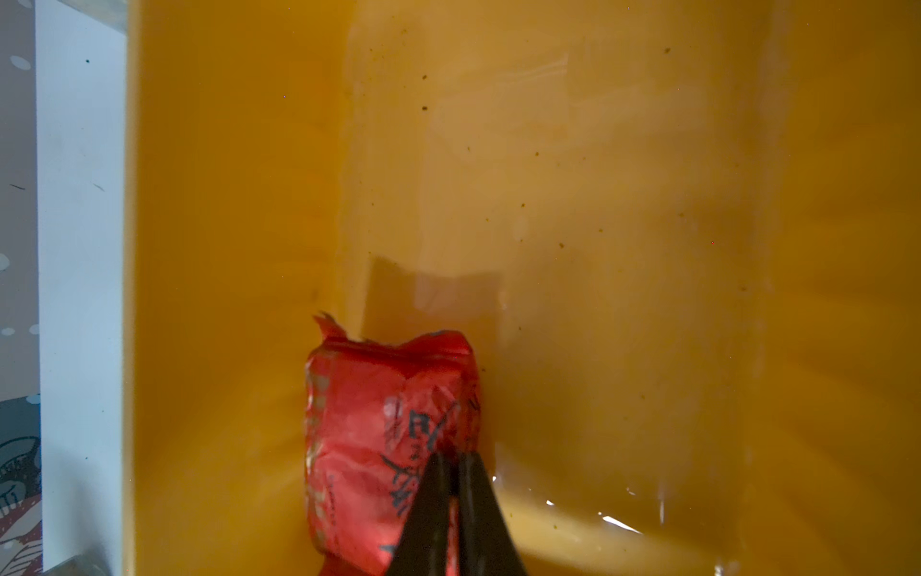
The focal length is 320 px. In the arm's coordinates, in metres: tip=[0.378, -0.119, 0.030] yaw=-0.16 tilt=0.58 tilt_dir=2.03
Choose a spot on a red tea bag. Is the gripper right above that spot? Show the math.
Red tea bag: pixel (391, 399)
Spot straight below the gripper: (470, 442)
Gap right in the picture: about -0.017 m
Gap up in the picture: about 0.019 m
Picture right, in the arm's axes = (cos(yaw), sin(yaw)) = (cos(-0.16), sin(-0.16)) = (0.987, -0.159)
Picture up, in the arm's axes = (-sin(yaw), cos(yaw)) = (0.159, 0.987)
Move = gap right * picture right + gap up * picture up = -0.017 * (0.987, -0.159) + 0.019 * (0.159, 0.987) = (-0.014, 0.021) m
New position = tip + move = (0.378, -0.119) + (-0.014, 0.021) = (0.364, -0.098) m
Length of the move = sqrt((-0.014)^2 + 0.021^2) = 0.025 m
Lined up (within 0.02 m)? 0.025 >= 0.02, so no
